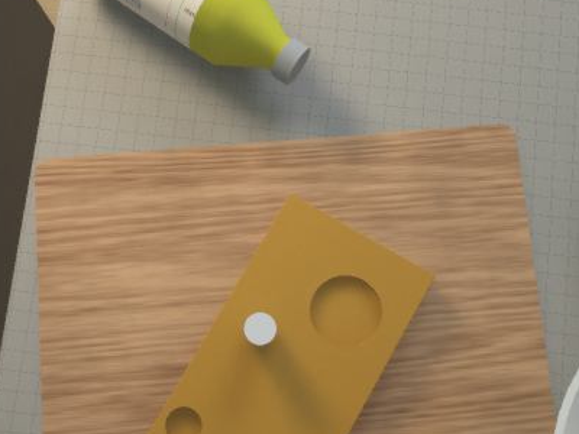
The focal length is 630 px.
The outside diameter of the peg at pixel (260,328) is 2.0 centimetres.
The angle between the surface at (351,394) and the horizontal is 0°.
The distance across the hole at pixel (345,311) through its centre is 5.0 centimetres.
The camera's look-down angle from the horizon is 78°.
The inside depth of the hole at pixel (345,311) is 0.5 centimetres.
